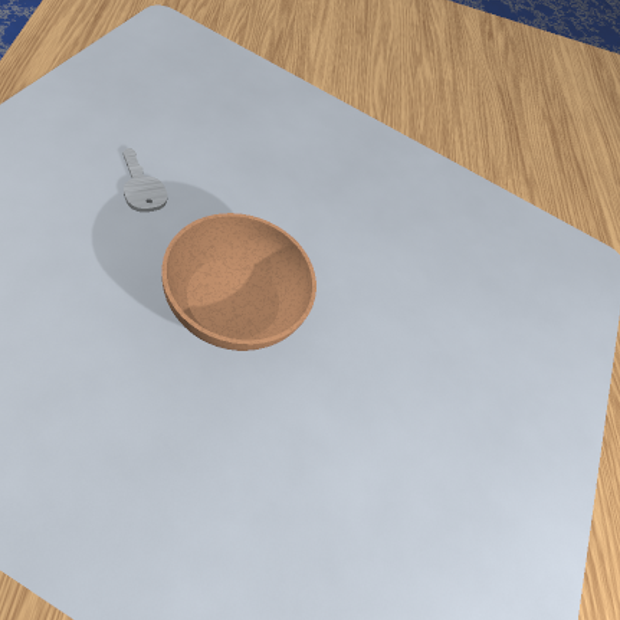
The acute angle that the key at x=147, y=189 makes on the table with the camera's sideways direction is 65 deg.
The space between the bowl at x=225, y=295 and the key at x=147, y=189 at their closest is 41 millimeters.
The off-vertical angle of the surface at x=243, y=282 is 90 deg.
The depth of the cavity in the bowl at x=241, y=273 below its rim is 23 millimeters.
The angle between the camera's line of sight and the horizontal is 55 deg.
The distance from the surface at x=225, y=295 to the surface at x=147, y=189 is 89 millimeters.
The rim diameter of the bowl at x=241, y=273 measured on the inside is 78 millimeters.
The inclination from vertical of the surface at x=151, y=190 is 90 deg.
